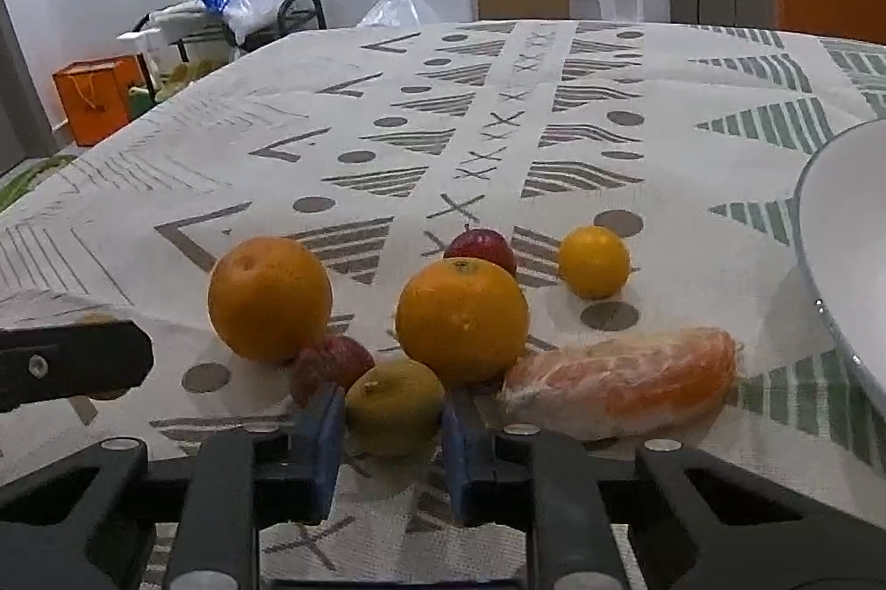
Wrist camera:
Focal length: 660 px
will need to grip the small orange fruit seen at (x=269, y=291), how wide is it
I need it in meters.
0.040 metres

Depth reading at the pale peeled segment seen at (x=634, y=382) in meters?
0.155 metres

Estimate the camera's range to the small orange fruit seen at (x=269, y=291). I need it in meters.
0.199 metres

